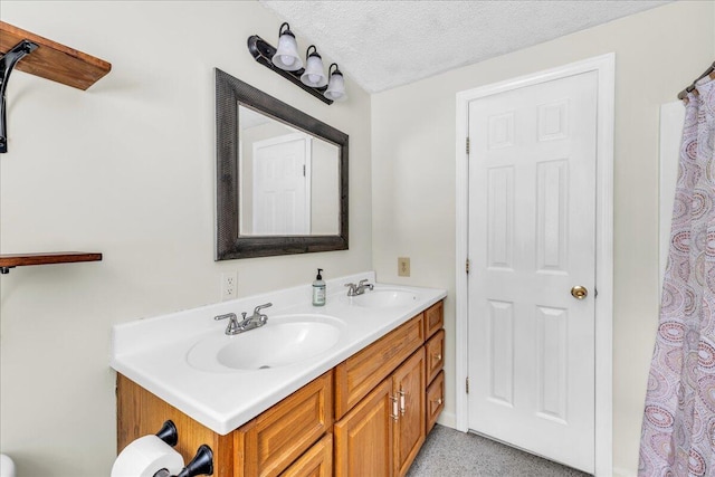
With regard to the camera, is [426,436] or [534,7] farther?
[426,436]

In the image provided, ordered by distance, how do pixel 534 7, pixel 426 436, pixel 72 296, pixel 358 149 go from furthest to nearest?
pixel 358 149 > pixel 426 436 > pixel 534 7 > pixel 72 296

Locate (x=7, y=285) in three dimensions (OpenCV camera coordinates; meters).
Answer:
(-0.87, 0.12, 0.77)

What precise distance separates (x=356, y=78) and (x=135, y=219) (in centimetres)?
161

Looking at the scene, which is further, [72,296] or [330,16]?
[330,16]

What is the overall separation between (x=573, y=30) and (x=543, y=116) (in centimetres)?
43

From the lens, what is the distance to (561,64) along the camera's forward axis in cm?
163

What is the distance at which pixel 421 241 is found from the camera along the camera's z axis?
2061 millimetres

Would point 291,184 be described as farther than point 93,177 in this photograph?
Yes

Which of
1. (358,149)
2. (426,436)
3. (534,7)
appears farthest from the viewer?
(358,149)

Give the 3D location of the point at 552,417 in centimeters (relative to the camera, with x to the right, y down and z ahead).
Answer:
(106, 97, 168)

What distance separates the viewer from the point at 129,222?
3.23ft

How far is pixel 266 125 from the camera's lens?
1.43 m

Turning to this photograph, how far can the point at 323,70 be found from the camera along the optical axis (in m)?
1.63

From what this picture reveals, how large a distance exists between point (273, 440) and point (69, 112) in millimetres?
1049

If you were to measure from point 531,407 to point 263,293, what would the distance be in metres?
1.60

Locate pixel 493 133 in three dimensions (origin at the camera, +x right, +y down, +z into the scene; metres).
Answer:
(0.80, -0.62, 1.81)

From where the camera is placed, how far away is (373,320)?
4.32ft

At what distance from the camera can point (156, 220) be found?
105cm

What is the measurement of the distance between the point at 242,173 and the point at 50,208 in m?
0.62

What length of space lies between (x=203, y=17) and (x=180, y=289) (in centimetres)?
103

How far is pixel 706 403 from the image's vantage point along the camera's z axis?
956 mm

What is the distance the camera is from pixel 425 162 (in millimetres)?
2043
